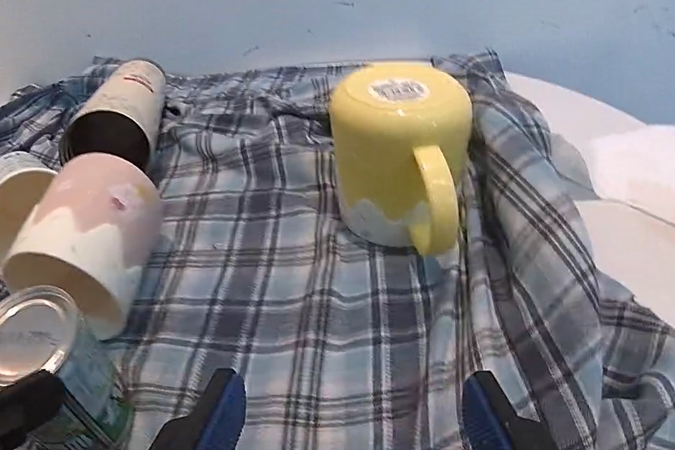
[request] Does the yellow mug fit in 180 mm of space side to side? Yes or no?
[reply] Yes.
[request] How far away from the viewer does the tin can seen at column 34, row 330 sit (mm)?
[reply] 161
[request] Looking at this photo, what's the depth of the pink-and-cream cup seen at column 90, row 236 (mm)?
[reply] 194
[request] In the actual world, the pink-and-cream cup seen at column 90, row 236 is how far from the yellow mug seen at column 400, row 120 (mm)?
[reply] 170
